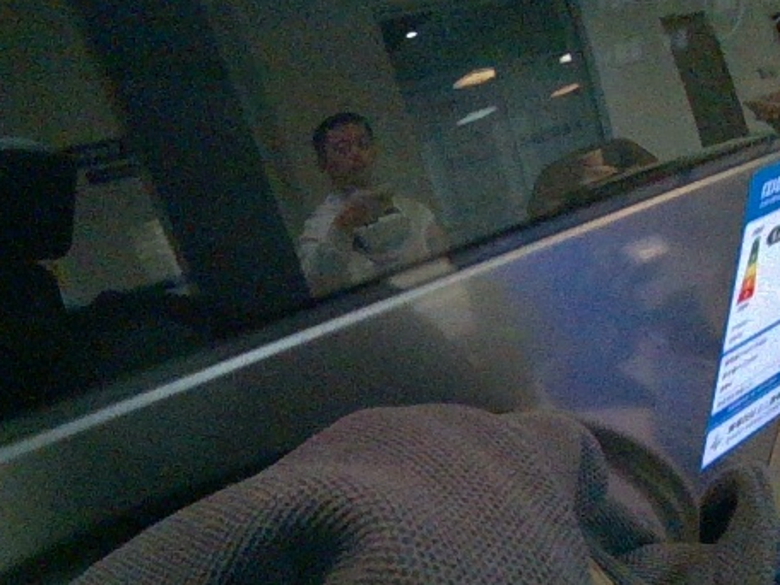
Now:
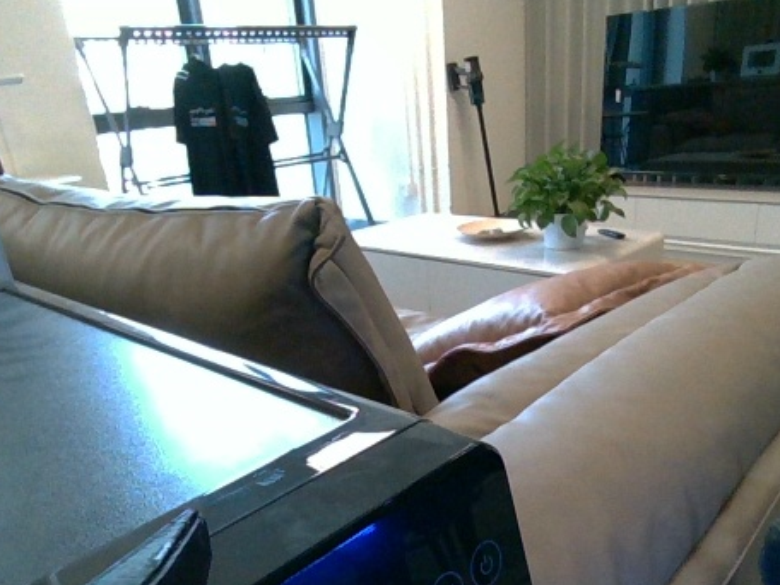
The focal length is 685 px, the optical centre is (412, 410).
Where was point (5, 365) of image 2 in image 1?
out of view
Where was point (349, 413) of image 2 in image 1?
out of view
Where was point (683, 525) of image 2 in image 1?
out of view
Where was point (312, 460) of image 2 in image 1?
out of view
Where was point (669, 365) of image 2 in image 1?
out of view
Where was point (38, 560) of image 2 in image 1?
out of view
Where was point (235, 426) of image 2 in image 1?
out of view
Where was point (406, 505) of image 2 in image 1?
out of view
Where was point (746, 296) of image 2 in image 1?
out of view
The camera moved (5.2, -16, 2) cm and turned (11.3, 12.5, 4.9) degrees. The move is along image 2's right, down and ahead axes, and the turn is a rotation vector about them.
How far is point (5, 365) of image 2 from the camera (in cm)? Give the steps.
Match in image 1: out of view, so can't triangulate
Estimated depth ≈ 43.5 cm
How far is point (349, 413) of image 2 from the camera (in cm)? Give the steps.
Match in image 1: out of view, so can't triangulate
Estimated depth ≈ 31.4 cm
